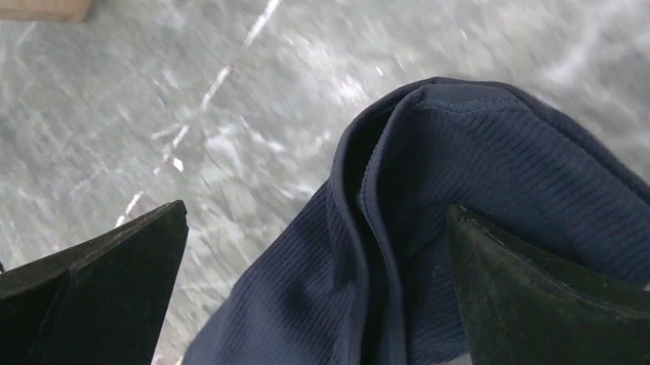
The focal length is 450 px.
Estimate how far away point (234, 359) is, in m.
0.193
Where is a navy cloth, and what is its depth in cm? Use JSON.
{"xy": [335, 323], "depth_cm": 16.7}
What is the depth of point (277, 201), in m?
0.194
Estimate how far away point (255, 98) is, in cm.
19.0
